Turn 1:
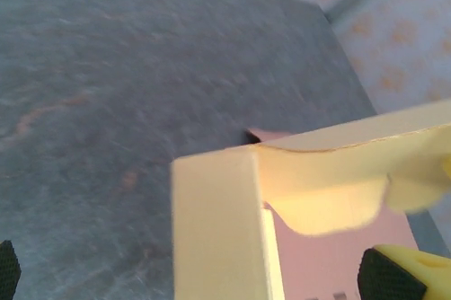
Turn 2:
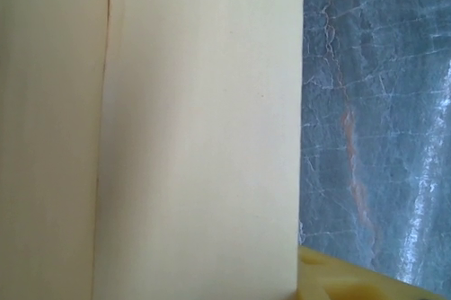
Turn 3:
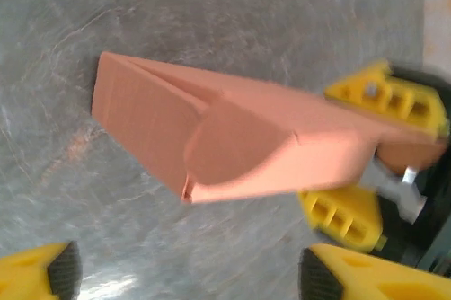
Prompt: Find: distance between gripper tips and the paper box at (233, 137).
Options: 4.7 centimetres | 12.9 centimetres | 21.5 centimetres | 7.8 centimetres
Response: 4.7 centimetres

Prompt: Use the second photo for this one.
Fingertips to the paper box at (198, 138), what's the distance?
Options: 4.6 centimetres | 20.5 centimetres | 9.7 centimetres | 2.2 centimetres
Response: 4.6 centimetres

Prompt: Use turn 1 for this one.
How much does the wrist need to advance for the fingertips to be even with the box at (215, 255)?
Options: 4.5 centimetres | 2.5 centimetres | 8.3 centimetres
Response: 4.5 centimetres

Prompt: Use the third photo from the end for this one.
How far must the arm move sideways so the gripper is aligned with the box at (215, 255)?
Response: right by 1.2 centimetres

